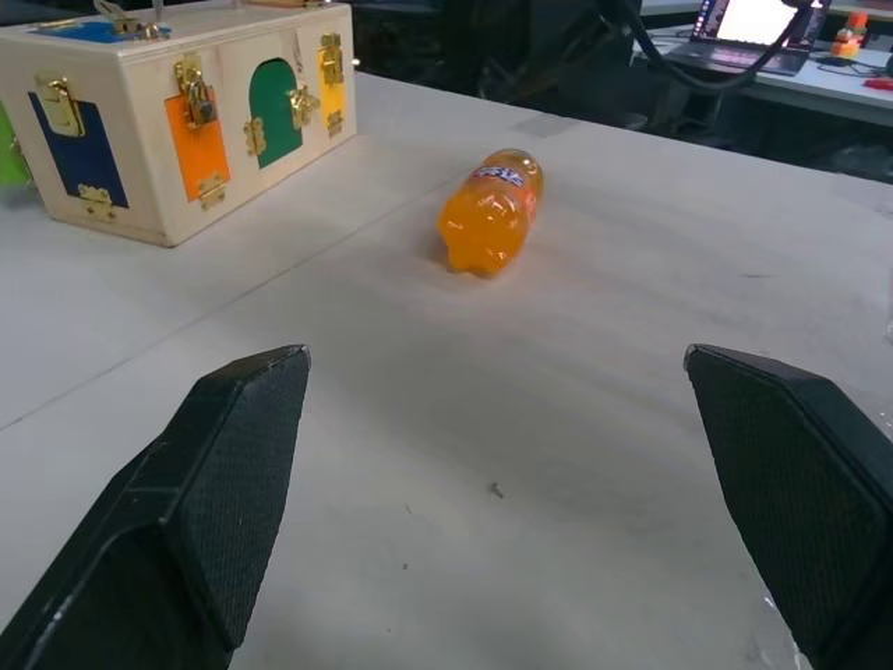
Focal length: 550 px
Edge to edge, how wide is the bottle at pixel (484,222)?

5.0 cm

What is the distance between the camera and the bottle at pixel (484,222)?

32.3 cm

